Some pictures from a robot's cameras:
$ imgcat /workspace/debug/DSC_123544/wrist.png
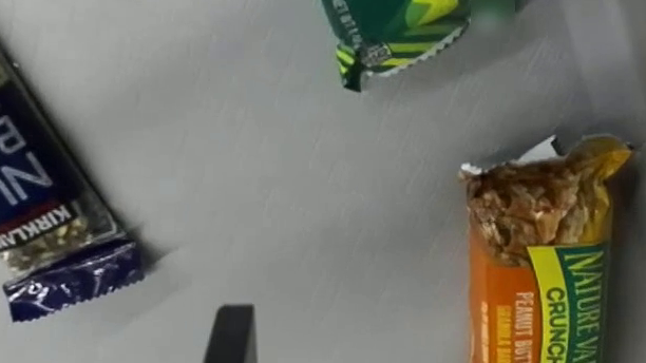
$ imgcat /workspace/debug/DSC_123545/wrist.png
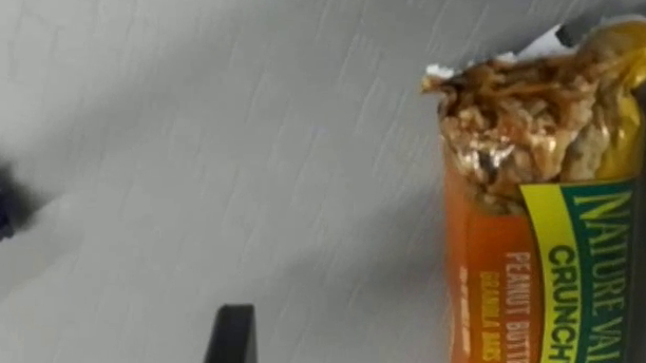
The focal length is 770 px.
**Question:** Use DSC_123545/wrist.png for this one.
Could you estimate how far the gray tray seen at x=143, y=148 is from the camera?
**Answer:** 191 mm

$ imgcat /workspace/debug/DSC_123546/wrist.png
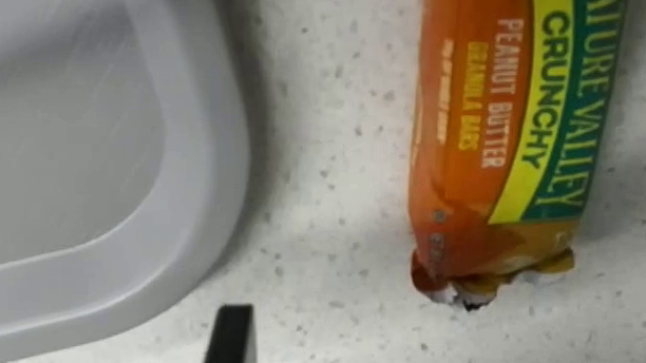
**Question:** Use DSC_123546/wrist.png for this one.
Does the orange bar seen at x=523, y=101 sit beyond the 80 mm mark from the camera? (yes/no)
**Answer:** yes

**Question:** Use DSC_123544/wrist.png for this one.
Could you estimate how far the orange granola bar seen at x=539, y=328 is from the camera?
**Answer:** 240 mm

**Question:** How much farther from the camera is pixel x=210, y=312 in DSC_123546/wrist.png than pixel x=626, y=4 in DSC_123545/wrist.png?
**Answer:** 51 mm

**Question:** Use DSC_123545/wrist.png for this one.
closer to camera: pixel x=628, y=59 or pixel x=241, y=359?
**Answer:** pixel x=241, y=359

